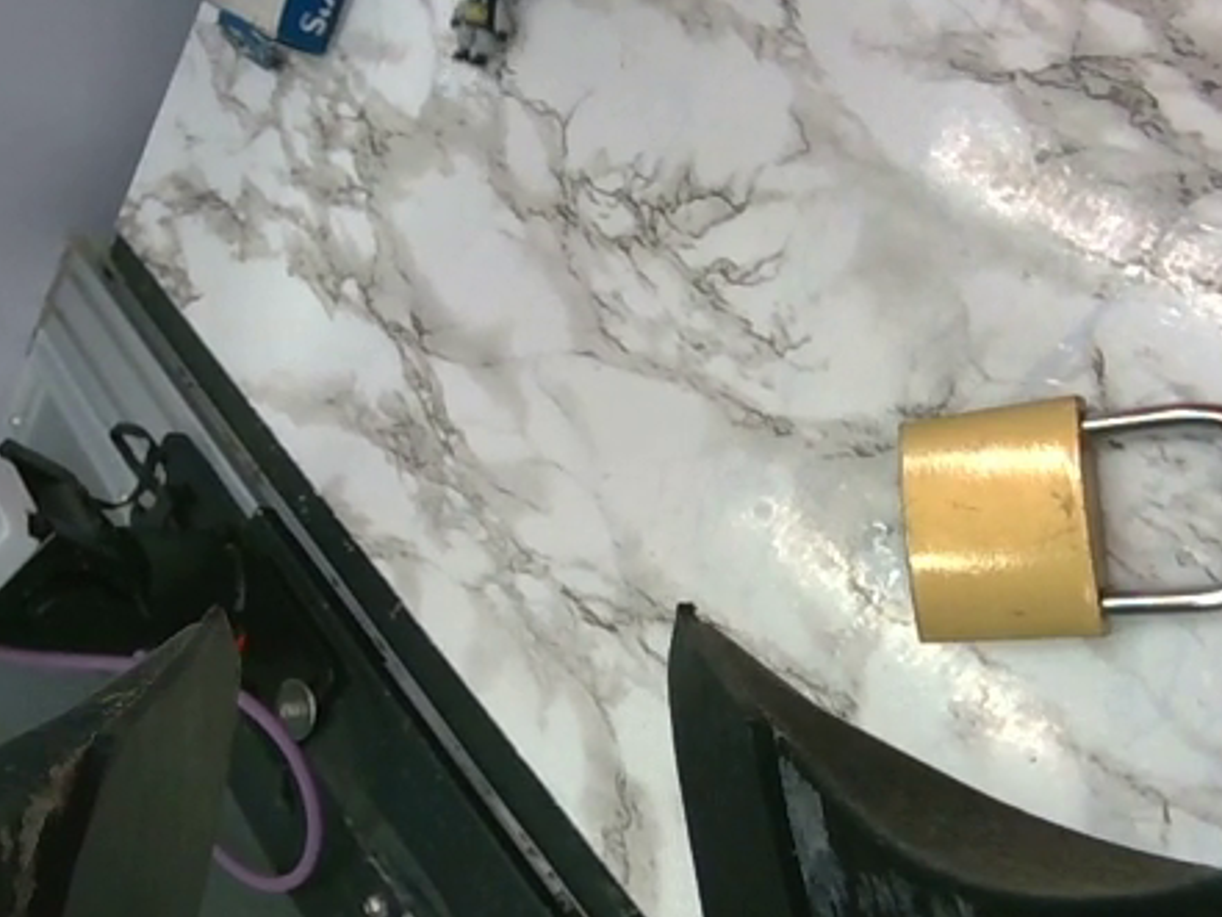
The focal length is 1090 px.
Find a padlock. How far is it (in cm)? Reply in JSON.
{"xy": [996, 483], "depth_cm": 30.5}
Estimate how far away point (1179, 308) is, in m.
0.29
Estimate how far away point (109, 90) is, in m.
0.66
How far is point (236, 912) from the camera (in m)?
0.56
